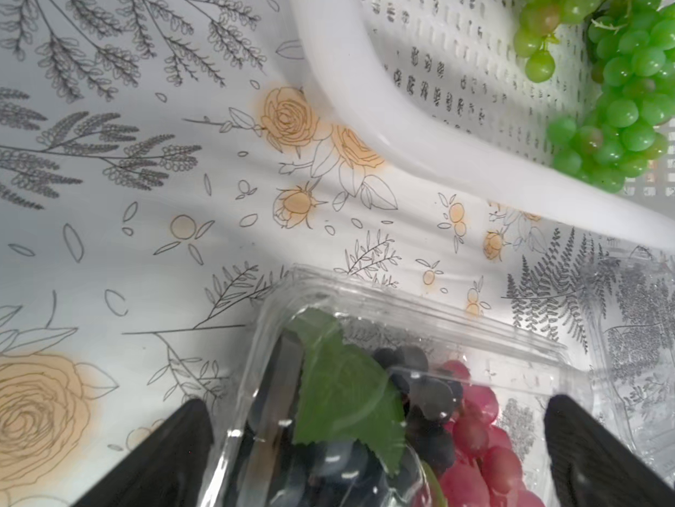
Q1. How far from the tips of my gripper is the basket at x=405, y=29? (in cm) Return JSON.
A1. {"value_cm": 17.9}

